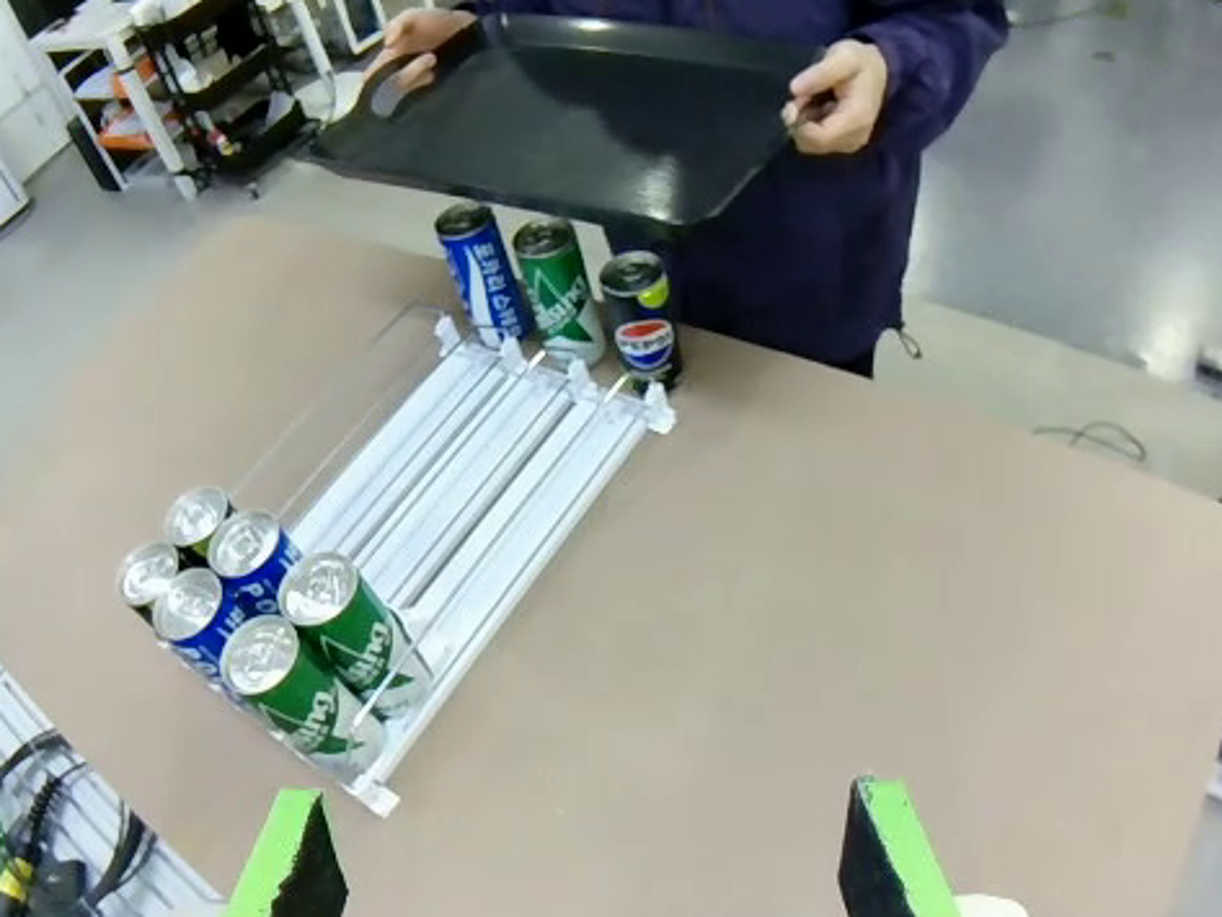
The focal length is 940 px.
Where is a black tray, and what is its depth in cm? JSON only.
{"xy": [600, 122], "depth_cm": 67.5}
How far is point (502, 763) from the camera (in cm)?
60.4
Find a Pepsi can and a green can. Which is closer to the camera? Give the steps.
Pepsi can: at (636, 285), depth ~ 68.7 cm
Green can: at (280, 672), depth ~ 50.8 cm
Depths: 50.8 < 68.7
Closer: green can
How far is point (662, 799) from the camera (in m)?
0.568
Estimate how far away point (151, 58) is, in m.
2.470
